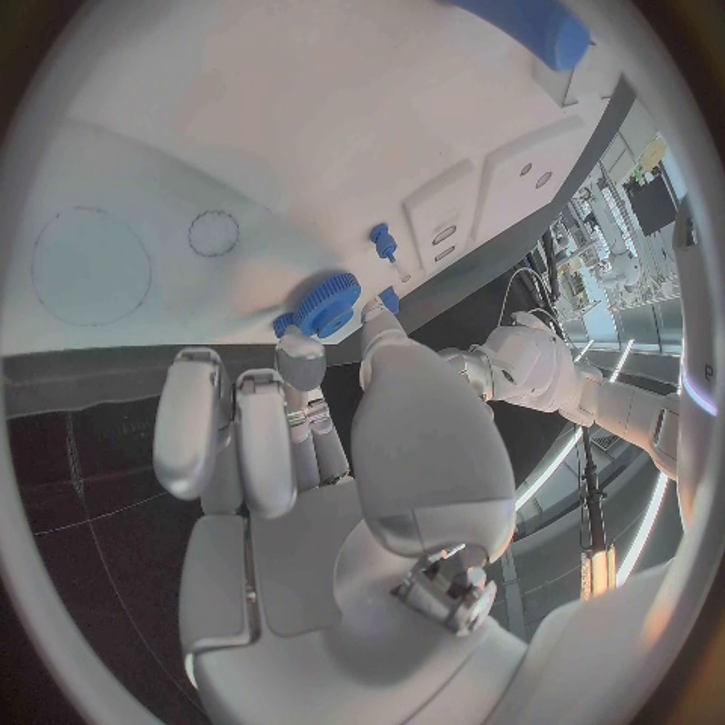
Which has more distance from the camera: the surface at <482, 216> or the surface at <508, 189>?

the surface at <482, 216>

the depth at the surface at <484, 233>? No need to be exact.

190 mm

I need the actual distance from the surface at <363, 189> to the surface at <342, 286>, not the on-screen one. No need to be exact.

63 mm

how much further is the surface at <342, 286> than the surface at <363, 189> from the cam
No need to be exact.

56 mm

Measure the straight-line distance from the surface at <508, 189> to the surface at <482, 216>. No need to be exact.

33 mm

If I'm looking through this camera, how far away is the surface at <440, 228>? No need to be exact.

143 mm

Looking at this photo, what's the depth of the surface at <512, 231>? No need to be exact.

230 mm

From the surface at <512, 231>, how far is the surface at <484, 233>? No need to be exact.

106 mm

